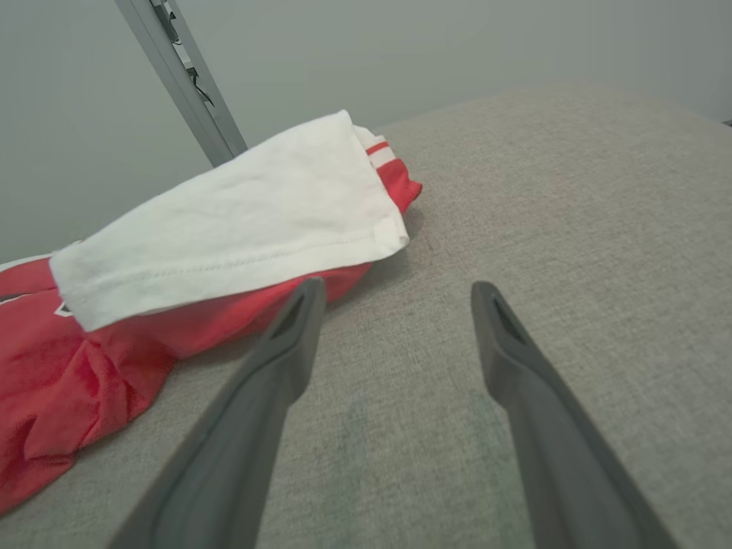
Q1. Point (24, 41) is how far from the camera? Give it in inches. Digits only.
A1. 19.9

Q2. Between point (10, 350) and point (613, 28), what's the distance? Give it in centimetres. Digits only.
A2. 80.9

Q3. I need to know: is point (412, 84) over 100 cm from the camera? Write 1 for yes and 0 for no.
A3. 0

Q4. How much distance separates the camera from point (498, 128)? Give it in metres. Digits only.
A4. 0.283

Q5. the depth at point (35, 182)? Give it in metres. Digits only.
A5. 0.619

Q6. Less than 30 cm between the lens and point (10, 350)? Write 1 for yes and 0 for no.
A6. 1

